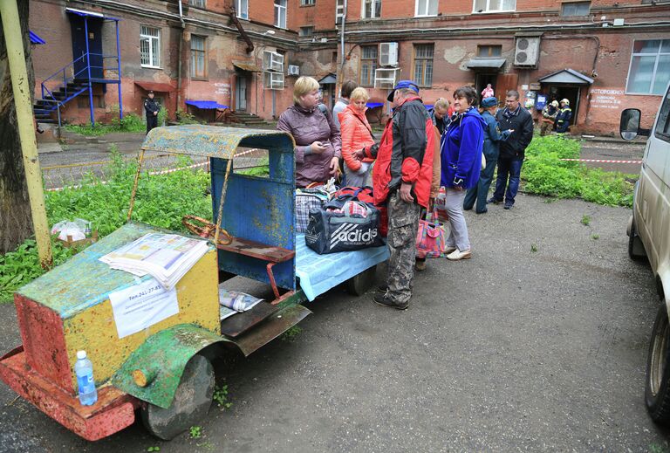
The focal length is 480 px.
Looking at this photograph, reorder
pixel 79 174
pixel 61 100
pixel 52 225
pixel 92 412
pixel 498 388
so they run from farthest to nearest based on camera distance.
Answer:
pixel 61 100 > pixel 79 174 > pixel 52 225 > pixel 498 388 > pixel 92 412

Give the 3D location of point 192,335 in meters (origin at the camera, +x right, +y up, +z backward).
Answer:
(-0.85, -0.65, -2.84)

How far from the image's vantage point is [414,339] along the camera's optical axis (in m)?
4.04

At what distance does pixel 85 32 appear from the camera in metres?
18.2

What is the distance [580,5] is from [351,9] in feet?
38.0

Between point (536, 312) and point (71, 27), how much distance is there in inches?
807

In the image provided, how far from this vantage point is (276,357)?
3717 mm

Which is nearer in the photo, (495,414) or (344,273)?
(495,414)

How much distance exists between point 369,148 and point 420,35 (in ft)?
70.6

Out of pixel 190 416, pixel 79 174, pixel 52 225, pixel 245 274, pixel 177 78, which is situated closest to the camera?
pixel 190 416

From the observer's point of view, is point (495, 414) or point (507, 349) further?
point (507, 349)

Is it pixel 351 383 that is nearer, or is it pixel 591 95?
pixel 351 383

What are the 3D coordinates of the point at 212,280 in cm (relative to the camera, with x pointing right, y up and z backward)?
(-80, -35, -309)

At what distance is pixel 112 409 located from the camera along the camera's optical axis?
244 cm

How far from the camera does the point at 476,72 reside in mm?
23453

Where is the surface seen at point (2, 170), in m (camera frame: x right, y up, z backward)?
(-3.36, 0.56, -4.80)

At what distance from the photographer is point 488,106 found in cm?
757

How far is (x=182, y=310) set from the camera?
2.96 meters

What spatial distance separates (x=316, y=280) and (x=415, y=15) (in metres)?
24.1

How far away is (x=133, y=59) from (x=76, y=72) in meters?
2.61

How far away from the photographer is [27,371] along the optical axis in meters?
2.71

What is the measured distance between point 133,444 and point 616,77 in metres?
23.8

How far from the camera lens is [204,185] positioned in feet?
26.8
